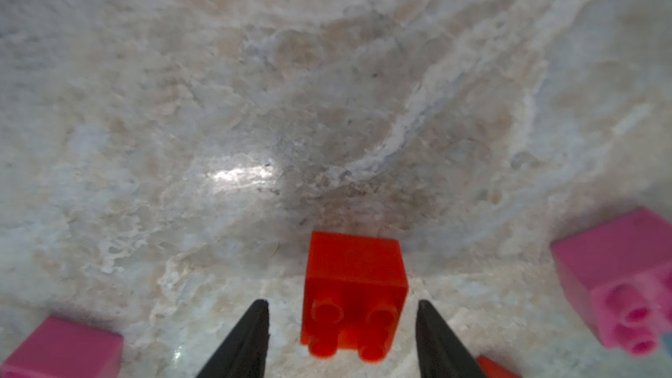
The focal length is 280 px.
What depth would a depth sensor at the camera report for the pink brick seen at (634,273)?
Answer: It's about 8.1 centimeters away.
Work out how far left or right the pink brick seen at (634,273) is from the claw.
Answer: It's 8.4 centimeters to the right.
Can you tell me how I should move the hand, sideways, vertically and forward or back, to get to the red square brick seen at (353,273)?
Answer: Looks like 0.1 centimeters to the right, 2.1 centimeters up and 0.2 centimeters back.
